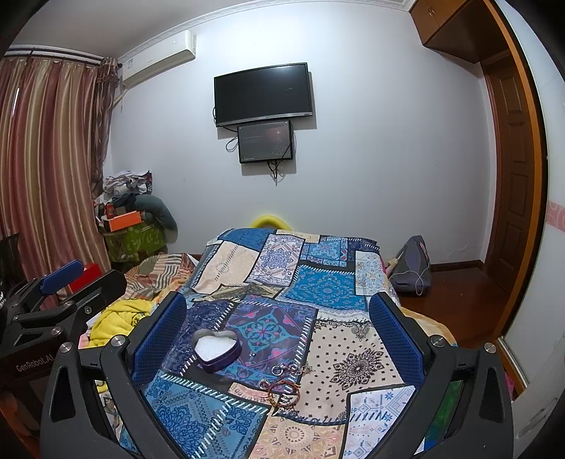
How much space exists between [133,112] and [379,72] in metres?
2.247

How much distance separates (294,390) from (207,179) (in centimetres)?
166.1

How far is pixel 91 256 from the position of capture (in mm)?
1396

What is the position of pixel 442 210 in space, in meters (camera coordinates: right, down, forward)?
(1.377, -0.189, 1.406)

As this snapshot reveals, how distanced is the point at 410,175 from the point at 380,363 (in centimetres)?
153.1

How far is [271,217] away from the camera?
169.1 cm

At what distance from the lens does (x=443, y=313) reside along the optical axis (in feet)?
3.583

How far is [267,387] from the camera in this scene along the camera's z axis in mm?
315

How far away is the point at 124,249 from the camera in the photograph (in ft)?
4.861

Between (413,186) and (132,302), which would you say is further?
(413,186)

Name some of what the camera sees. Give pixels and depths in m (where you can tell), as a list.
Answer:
- grey bag [411, 266]: 1.326 m
- beaded bracelet [282, 387]

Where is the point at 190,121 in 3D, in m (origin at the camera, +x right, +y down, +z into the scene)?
(-0.707, -0.937, 1.553)

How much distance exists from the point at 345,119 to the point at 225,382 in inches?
63.82

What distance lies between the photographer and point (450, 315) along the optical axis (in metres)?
1.050

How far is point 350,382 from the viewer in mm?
294

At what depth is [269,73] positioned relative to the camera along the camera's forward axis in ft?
4.188

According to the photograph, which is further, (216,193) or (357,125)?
(216,193)

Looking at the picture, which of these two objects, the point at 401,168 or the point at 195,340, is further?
the point at 401,168
